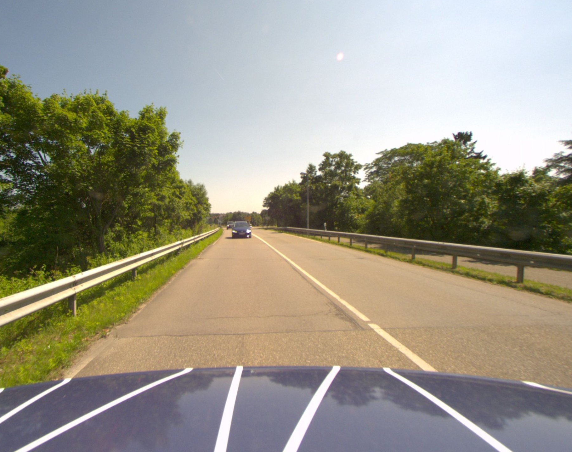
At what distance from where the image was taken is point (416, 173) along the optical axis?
20975mm

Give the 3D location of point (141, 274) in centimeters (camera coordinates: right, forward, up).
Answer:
(-433, 794, -143)

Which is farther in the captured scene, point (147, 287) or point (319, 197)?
point (319, 197)

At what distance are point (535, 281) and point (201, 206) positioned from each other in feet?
145

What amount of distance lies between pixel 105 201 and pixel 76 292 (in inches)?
579

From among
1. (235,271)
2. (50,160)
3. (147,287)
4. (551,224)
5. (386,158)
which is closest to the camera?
(147,287)

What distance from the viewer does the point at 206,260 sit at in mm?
11981

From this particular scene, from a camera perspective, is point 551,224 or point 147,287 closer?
point 147,287

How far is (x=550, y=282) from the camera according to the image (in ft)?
31.0

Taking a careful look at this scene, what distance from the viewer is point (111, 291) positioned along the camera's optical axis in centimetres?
593

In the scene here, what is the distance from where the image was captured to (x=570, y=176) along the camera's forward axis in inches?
2221

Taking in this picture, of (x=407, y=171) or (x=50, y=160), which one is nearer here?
(x=50, y=160)

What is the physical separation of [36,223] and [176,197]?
629 inches

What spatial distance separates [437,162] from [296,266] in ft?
40.7

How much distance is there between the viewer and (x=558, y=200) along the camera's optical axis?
44.8 ft

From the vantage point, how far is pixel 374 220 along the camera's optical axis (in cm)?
2664

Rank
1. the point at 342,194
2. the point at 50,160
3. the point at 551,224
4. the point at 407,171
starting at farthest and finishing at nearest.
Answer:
the point at 342,194, the point at 407,171, the point at 551,224, the point at 50,160

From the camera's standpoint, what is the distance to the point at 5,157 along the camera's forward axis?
11.2 metres

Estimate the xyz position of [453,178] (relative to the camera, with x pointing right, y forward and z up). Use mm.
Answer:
(8968, 17540, 2620)

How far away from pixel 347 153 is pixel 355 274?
34.3 meters

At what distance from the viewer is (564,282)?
371 inches

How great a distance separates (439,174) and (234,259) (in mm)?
13541

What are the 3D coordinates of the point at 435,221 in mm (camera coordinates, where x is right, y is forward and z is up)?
(8813, 19246, 299)
